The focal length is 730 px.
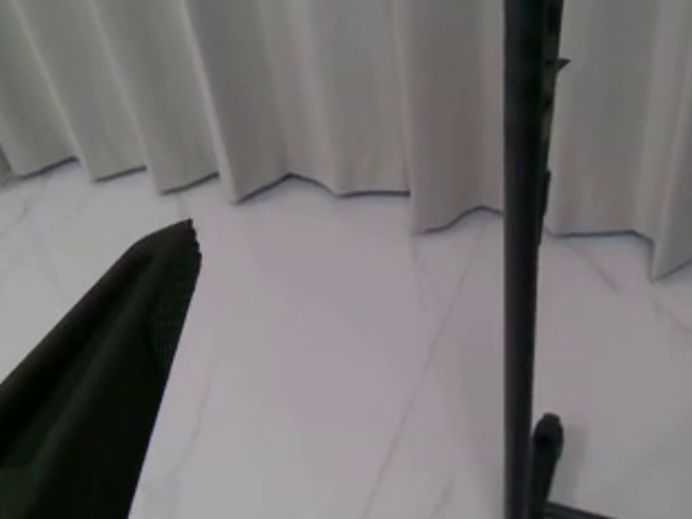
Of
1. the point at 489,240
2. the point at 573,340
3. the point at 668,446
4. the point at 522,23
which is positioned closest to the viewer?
the point at 522,23

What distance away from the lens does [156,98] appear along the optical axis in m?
1.334

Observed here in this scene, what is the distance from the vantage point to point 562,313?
1.072m

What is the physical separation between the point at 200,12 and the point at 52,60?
342 mm

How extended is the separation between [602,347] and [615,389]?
79 mm

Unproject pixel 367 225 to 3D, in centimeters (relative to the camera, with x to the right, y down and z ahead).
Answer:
(4.3, -6.1, 129.9)

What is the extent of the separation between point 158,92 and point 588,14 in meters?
0.761

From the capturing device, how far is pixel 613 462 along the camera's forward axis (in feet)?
2.832

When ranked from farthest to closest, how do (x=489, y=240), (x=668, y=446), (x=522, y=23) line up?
(x=489, y=240), (x=668, y=446), (x=522, y=23)

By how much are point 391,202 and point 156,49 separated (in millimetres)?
491

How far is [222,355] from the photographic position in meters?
1.088

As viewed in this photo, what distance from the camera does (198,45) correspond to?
119.0 cm

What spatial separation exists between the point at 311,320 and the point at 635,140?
1.892 feet

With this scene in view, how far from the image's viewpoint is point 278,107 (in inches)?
51.75

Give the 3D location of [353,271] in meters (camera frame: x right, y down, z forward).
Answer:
(0.018, 0.021, 1.206)

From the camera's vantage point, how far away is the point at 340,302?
1.151 m

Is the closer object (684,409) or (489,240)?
(684,409)

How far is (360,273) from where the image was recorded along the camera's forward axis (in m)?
1.199

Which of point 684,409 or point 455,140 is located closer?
point 684,409

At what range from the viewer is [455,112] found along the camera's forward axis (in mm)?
1144

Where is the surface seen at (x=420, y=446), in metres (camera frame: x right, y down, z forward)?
(0.099, 0.243, 0.918)

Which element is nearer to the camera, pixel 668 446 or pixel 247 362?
pixel 668 446

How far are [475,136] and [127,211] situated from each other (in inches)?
27.02
